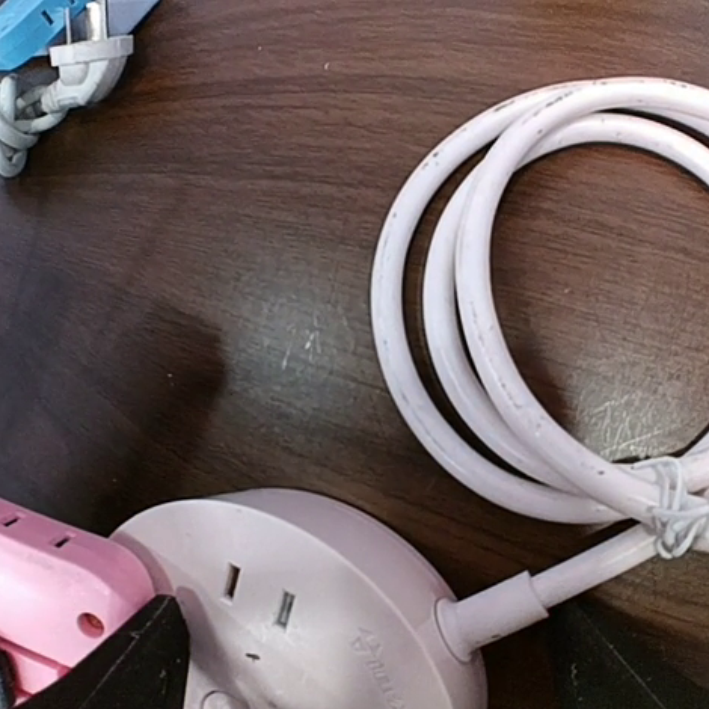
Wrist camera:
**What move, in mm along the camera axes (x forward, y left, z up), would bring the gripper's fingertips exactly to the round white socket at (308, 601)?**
-5, 11, 9

